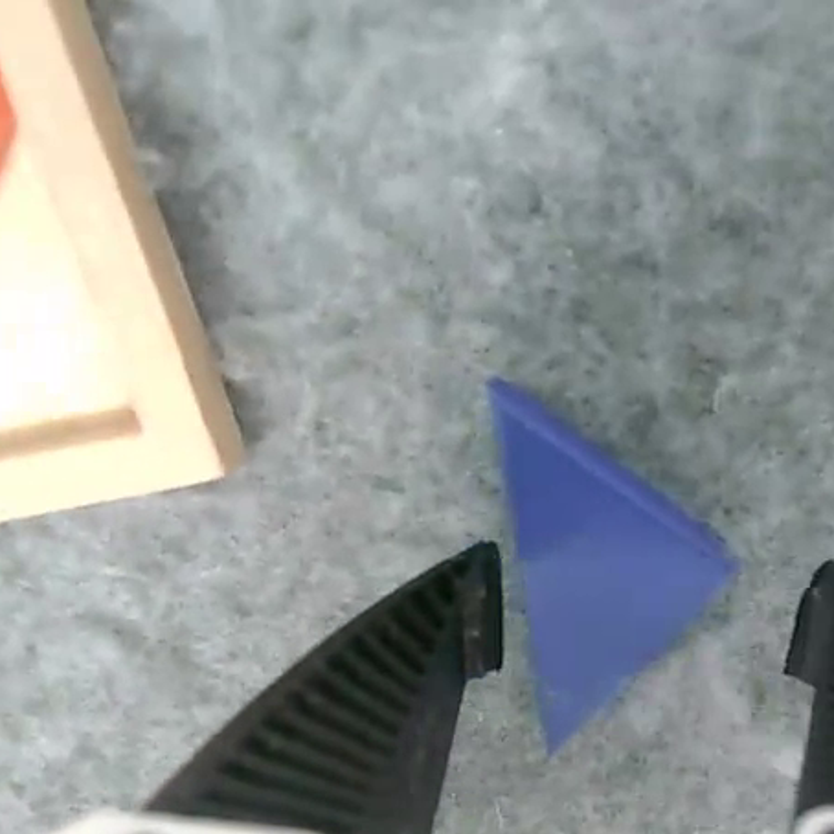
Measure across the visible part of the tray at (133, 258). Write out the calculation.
Actual span ≈ 6.7 cm
Edges: (101, 50), (101, 502)
Apparent span = 502 - 50 = 452 px
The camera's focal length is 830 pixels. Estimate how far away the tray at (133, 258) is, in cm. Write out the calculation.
Distance from the camera = focal length · actual span / apparent span = 830 · 6.7 / 452 = 12.3 cm
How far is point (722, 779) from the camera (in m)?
0.164
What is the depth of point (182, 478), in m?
0.133
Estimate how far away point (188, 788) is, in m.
0.081
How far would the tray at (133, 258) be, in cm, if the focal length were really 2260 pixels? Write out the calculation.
Distance from the camera = focal length · actual span / apparent span = 2260 · 6.7 / 452 = 33.5 cm
